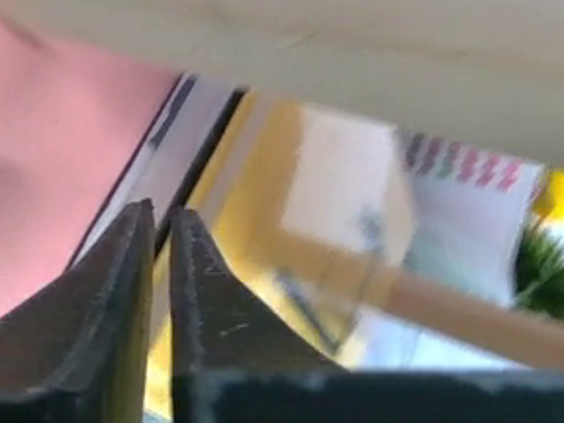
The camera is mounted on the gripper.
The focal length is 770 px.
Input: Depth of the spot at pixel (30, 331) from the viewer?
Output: 84 millimetres
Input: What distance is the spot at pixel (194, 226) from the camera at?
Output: 128 millimetres
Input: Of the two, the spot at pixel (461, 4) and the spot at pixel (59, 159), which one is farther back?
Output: the spot at pixel (59, 159)
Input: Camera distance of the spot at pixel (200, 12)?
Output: 135 millimetres
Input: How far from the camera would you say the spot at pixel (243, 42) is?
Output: 133 millimetres
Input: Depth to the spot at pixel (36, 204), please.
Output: 198 millimetres
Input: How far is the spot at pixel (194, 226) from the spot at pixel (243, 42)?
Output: 34 millimetres
